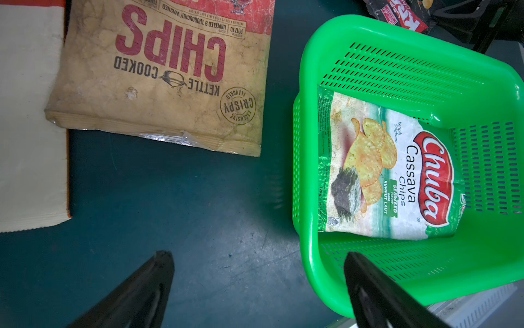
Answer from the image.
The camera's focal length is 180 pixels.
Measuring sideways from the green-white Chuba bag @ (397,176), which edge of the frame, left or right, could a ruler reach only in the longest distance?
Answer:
Left.
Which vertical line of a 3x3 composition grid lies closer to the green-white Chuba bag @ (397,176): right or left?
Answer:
Right.
